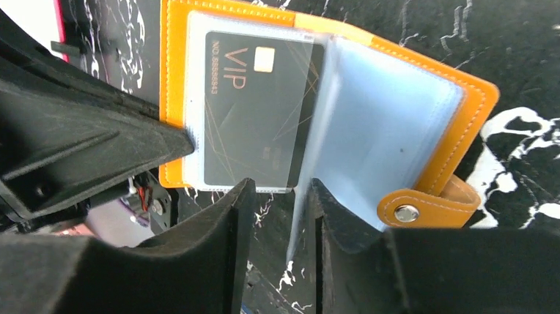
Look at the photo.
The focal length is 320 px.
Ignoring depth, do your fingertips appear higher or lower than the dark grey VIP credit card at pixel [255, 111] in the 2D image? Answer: Lower
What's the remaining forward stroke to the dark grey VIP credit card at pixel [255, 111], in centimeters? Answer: 3.5 cm
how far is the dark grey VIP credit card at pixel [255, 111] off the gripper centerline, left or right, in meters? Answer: Left 0.012 m
